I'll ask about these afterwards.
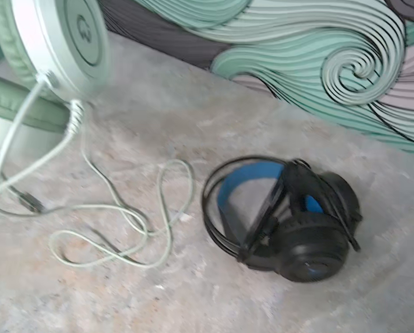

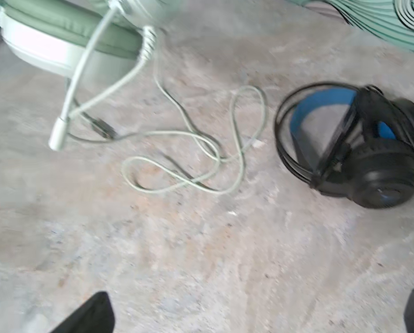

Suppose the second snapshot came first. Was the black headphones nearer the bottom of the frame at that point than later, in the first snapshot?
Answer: no
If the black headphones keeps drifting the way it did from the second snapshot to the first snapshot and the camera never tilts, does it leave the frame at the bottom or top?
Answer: bottom
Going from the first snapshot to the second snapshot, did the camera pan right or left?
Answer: left
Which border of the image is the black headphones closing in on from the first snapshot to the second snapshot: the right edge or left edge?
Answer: right edge
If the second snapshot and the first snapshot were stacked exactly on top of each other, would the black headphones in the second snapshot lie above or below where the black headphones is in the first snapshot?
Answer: above
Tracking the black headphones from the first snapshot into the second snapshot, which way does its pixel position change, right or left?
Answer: right
